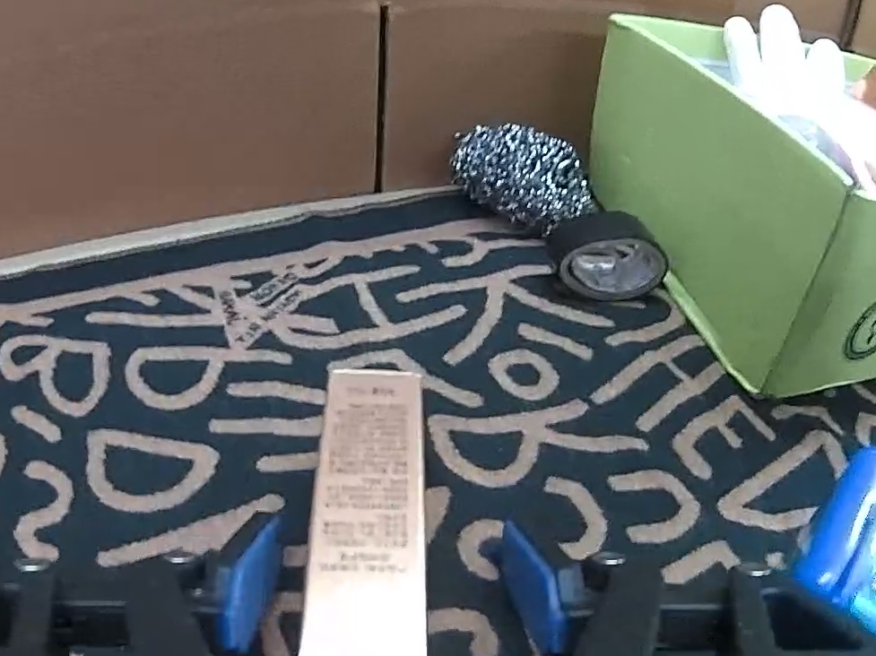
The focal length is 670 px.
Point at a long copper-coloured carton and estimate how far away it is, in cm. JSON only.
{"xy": [368, 521], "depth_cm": 13.5}
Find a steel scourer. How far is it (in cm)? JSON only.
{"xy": [518, 176], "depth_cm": 27.2}
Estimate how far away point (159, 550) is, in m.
0.164
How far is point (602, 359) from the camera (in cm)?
22.5
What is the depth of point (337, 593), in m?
0.123
